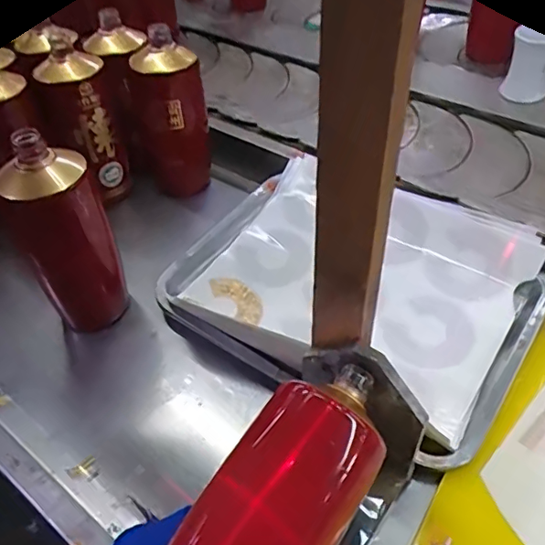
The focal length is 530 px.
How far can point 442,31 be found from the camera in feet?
3.145

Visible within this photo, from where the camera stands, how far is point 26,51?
0.755 m

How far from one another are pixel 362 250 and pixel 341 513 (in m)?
0.158

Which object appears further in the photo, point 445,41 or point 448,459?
point 445,41

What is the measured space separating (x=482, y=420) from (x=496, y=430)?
0.047ft

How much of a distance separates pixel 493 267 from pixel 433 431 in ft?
0.745

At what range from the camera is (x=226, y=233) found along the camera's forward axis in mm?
604

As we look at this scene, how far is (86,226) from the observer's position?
48.6cm

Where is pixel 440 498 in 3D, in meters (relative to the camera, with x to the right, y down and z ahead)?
(0.128, 0.173, 0.404)

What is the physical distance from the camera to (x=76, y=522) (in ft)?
1.339

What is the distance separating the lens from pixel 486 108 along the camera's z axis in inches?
29.51

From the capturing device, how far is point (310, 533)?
0.308m

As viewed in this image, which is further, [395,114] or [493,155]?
[493,155]

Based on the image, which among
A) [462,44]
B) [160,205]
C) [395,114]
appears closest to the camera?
[395,114]

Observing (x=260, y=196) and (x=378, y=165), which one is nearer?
(x=378, y=165)

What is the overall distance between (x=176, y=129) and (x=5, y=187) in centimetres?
25.3

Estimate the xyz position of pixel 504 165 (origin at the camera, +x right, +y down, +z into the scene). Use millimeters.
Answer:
(291, -135, 664)

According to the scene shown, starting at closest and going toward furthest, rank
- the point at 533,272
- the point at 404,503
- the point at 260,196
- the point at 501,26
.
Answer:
the point at 404,503 < the point at 533,272 < the point at 260,196 < the point at 501,26

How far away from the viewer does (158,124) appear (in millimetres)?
655

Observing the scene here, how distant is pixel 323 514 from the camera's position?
0.313 metres

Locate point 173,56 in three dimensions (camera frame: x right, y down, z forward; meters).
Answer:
(-0.119, -0.260, 0.635)

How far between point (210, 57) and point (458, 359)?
2.420ft

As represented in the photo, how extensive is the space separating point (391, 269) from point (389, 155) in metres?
0.319
